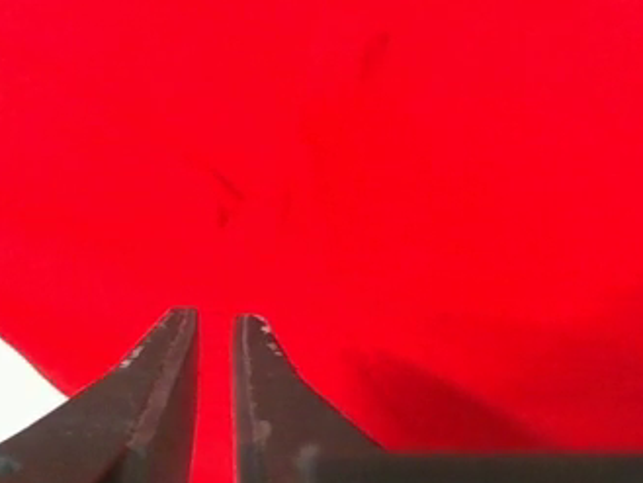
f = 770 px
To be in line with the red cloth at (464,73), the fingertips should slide 2.4 inches right.
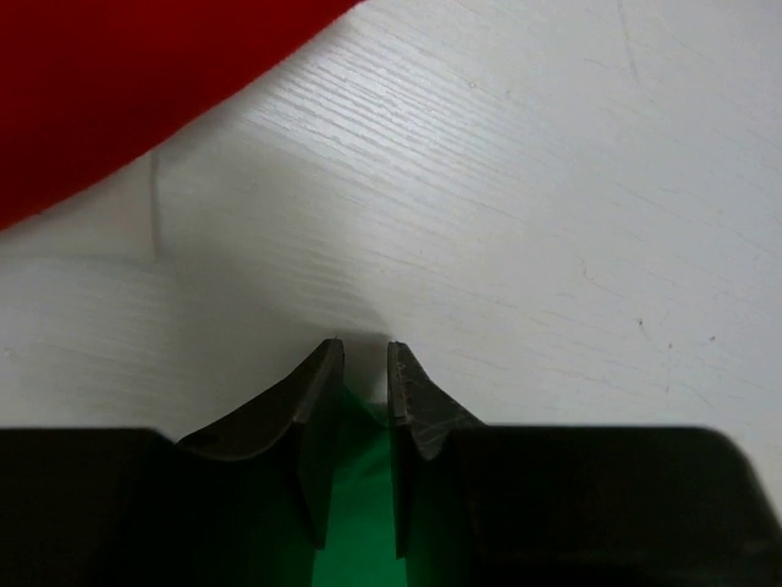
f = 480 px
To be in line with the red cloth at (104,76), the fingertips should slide 2.3 inches left.
